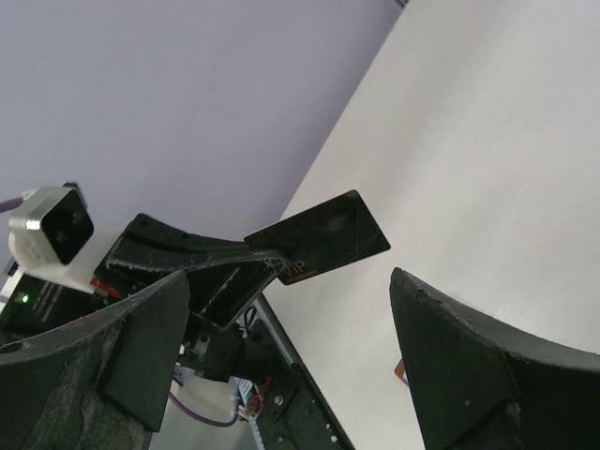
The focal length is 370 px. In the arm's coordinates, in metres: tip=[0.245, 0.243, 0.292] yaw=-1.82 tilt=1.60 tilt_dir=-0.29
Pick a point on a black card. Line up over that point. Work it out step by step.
Black card: at (336, 233)
Where the gripper would land: (569, 412)
Gap right in the picture ≈ -0.022 m
Gap up in the picture ≈ 0.071 m
Picture right, in the arm's axes = (cos(yaw), sin(yaw)) = (cos(-1.82), sin(-1.82)) = (-0.247, -0.969)
Picture up, in the arm's axes = (-sin(yaw), cos(yaw)) = (0.969, -0.247)
Move = gap right × picture right + gap up × picture up = -0.022 × (-0.247, -0.969) + 0.071 × (0.969, -0.247) = (0.074, 0.004) m
New position = tip + move = (0.245, 0.243) + (0.074, 0.004) = (0.319, 0.247) m
Distance to move = √(0.074² + 0.004²) = 0.074 m
Already lined up (within 0.02 m)? 0.074 ≥ 0.02, so no
